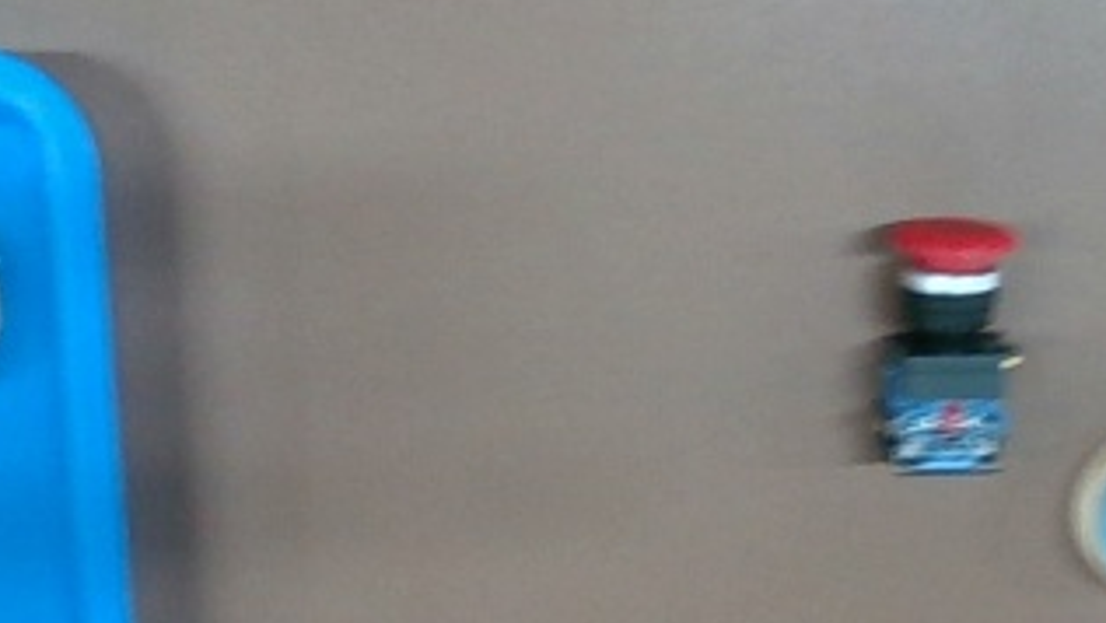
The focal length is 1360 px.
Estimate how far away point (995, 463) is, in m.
0.430
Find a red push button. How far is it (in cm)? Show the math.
Pixel: (943, 355)
Edges: (945, 218), (950, 473)
Size in pixels = √((950 - 945)² + (473 - 218)²) = 255 px
Real size ≈ 8.1 cm
Distance from the camera = focal length · real size / size in pixels = 1360 · 8.1 / 255 = 43.2 cm
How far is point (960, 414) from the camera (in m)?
0.424
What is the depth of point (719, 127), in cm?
43.4
